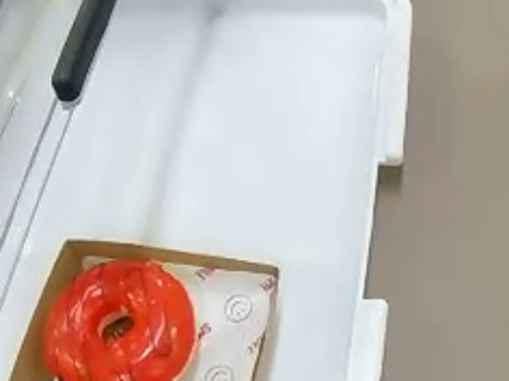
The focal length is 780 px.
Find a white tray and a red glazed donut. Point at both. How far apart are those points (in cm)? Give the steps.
White tray: pixel (255, 97), depth ≈ 56.5 cm
Red glazed donut: pixel (121, 328), depth ≈ 46.7 cm
Gap across the image ≈ 17.6 cm
Depth gap = 56.5 − 46.7 = 9.8 cm
Total distance = √(gap across the image² + depth gap²) = √(17.6² + 9.8²) = 20.1 cm
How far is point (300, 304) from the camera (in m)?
0.472
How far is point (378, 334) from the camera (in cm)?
43.2
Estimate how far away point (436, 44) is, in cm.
56.9
